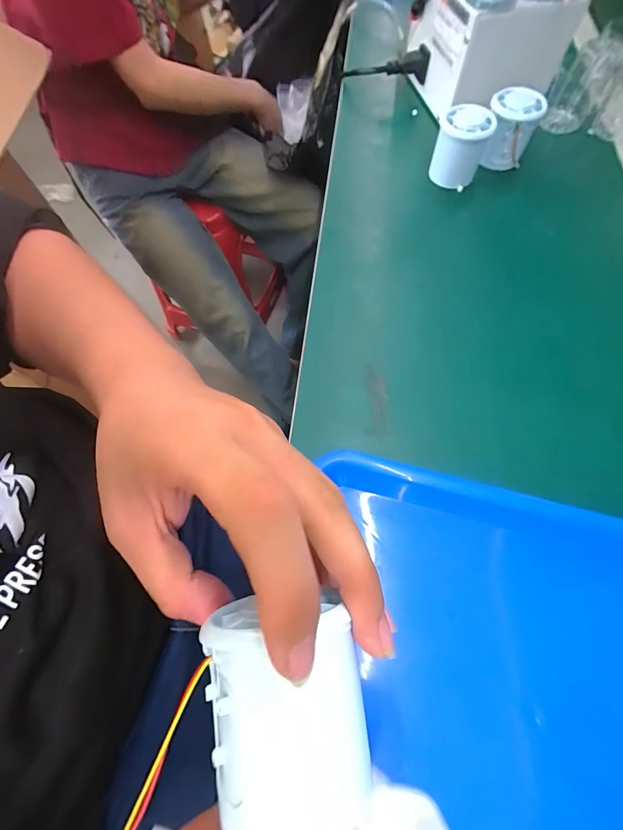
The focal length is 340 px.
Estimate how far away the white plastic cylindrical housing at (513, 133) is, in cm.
39.2
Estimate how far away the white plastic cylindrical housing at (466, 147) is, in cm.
38.5
